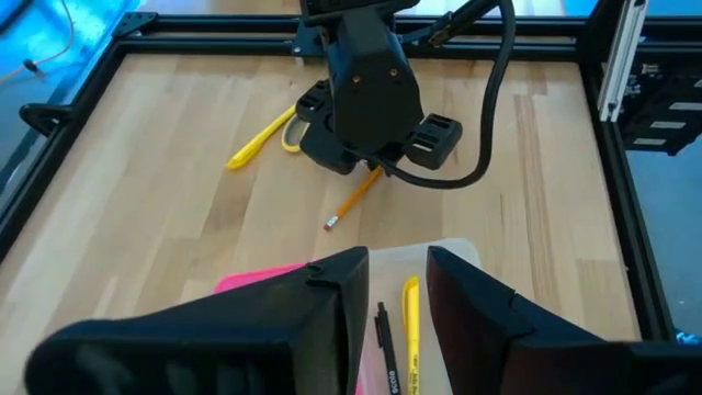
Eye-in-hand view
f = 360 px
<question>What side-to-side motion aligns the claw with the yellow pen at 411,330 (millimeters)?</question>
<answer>Right by 44 millimeters.</answer>
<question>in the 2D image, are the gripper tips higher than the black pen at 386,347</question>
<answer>Yep.</answer>
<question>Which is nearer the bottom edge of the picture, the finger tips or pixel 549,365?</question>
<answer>Pixel 549,365.</answer>
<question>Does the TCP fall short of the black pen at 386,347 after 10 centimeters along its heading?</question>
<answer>Yep.</answer>
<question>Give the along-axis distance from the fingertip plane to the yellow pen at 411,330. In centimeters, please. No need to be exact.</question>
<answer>18 centimeters.</answer>
